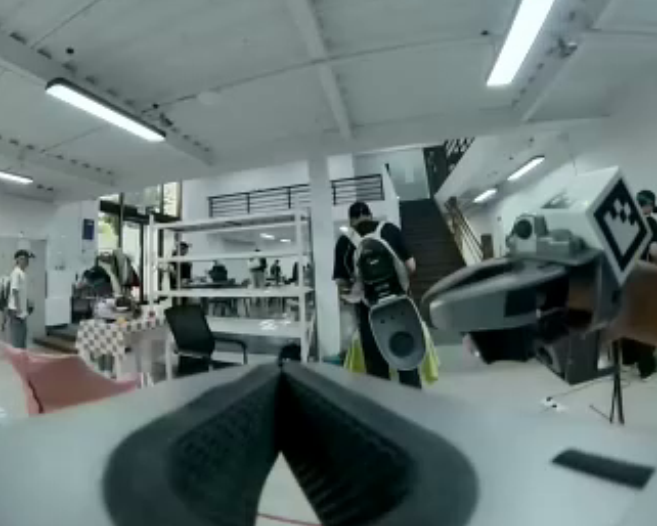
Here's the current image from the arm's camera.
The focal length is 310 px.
From where this photo was taken, how far away is the surface at (461, 314)? (Unit: meters)

0.22 m

The surface at (488, 359) — depth? (Unit: meters)

0.26 m

How far is the surface at (482, 174) from where the picture was taken? (Unit: meters)

5.35 m

does the surface at (62, 195) sit further than 9.9 m away from the lens

no

How far from the camera would you say the surface at (17, 142) is? (Unit: meters)

2.34 m

Give the 3D distance separating the surface at (488, 359) and the surface at (482, 174). (Unit: meters)

5.98 m

Need depth of the surface at (320, 260) from the camera. (Unit: meters)

3.42 m

Give the depth of the surface at (168, 9) relative to the camera. (Unit: meters)

1.30 m

